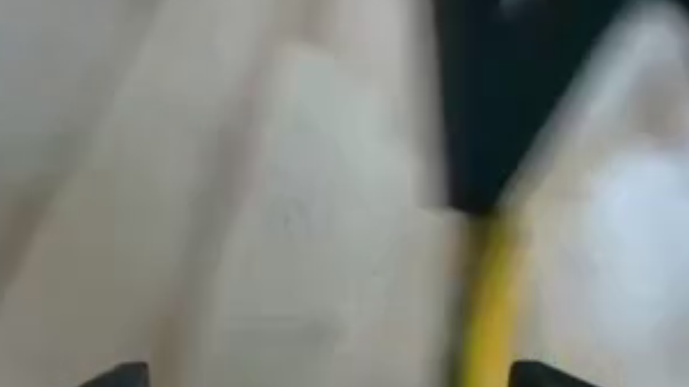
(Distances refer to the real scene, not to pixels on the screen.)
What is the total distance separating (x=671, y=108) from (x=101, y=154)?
340 millimetres

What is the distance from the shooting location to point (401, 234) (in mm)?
233

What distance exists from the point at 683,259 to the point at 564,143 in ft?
0.236

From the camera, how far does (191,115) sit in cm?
21.0

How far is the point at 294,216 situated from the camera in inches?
8.31

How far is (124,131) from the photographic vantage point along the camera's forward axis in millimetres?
192

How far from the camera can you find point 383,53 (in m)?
0.287

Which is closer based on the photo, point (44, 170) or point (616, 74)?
point (44, 170)

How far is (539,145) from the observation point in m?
0.115

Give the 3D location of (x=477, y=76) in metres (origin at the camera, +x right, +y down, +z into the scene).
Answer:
(0.019, -0.017, 0.112)

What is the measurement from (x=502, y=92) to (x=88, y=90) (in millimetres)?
122

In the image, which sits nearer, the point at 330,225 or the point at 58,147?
the point at 58,147

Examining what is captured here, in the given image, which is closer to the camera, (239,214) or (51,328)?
(51,328)

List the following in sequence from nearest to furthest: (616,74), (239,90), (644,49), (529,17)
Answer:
1. (529,17)
2. (239,90)
3. (616,74)
4. (644,49)

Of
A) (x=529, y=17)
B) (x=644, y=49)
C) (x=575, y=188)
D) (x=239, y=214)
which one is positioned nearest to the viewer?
(x=529, y=17)

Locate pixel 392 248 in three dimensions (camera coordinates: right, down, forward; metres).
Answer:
(0.014, 0.017, 0.228)

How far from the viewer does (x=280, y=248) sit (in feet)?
0.659

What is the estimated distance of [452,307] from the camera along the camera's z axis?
0.745 feet

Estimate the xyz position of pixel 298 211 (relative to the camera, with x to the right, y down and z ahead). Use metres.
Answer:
(-0.014, 0.006, 0.213)

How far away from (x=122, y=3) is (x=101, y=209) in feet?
0.249

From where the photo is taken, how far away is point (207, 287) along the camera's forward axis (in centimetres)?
17.9

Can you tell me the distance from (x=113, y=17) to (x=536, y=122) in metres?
0.145

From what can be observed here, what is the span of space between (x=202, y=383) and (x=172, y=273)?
2.8 cm
